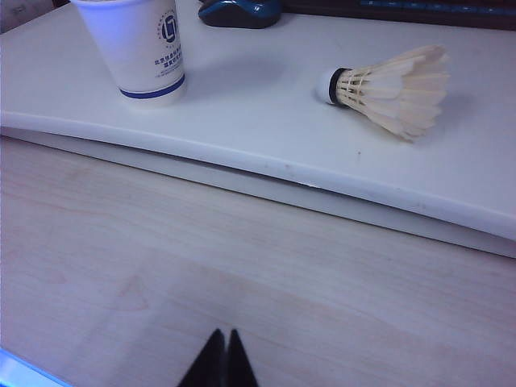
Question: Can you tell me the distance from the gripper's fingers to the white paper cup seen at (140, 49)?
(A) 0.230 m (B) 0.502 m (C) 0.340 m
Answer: (A)

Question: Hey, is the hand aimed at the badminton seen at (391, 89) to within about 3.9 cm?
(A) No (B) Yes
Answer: (A)

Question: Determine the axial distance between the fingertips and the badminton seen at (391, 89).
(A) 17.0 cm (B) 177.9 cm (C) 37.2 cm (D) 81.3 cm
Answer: (A)

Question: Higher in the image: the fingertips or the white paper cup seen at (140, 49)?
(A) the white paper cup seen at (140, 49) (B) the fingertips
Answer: (A)

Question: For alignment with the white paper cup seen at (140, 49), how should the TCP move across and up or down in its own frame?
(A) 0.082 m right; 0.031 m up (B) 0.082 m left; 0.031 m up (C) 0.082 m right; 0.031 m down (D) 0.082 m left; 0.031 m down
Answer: (B)

